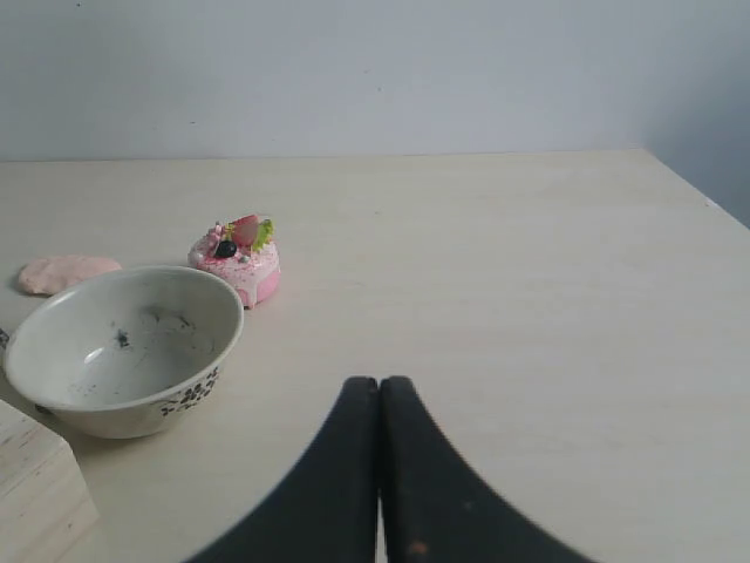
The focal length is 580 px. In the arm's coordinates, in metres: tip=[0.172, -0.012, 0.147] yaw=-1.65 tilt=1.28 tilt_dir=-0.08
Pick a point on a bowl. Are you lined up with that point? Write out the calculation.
Bowl: at (121, 352)
Going straight down, the gripper lands: below the picture
Offset right in the picture ≈ -0.157 m
Offset up in the picture ≈ 0.184 m
Picture right, in the arm's axes = (cos(yaw), sin(yaw)) = (cos(-1.65), sin(-1.65)) = (-0.079, -0.997)
Picture up, in the arm's axes = (-sin(yaw), cos(yaw)) = (0.997, -0.079)
Move = offset right × picture right + offset up × picture up = -0.157 × (-0.079, -0.997) + 0.184 × (0.997, -0.079) = (0.196, 0.142) m
Goal = tip + move = (0.172, -0.012) + (0.196, 0.142) = (0.368, 0.130) m
Distance to move = √(0.196² + 0.142²) = 0.242 m
Lined up (within 0.02 m)? 0.242 ≥ 0.02, so no
